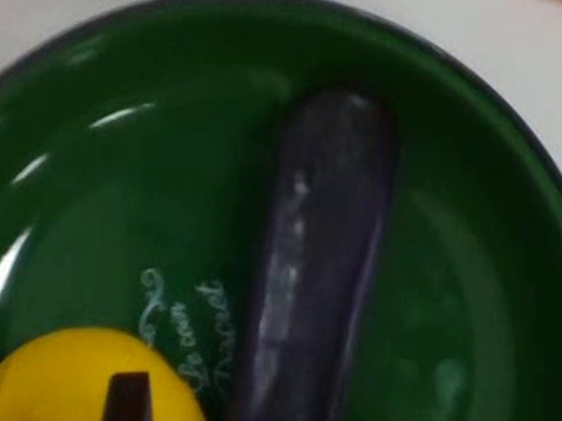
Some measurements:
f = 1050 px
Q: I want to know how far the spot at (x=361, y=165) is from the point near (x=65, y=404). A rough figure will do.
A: 12 cm
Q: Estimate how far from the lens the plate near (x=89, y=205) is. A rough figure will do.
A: 34 cm
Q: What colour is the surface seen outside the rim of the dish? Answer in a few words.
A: whitish, pale surface
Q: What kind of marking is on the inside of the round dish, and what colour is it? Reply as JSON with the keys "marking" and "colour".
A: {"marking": "cursive writing", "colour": "white"}
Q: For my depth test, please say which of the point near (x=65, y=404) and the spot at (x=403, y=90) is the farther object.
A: The spot at (x=403, y=90)
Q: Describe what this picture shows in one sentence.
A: A long dark purple eggplant and a rounded yellow object, partly out of frame, are in a shiny green round dish with a dark rim.
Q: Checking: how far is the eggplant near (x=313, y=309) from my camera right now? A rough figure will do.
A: 31 cm
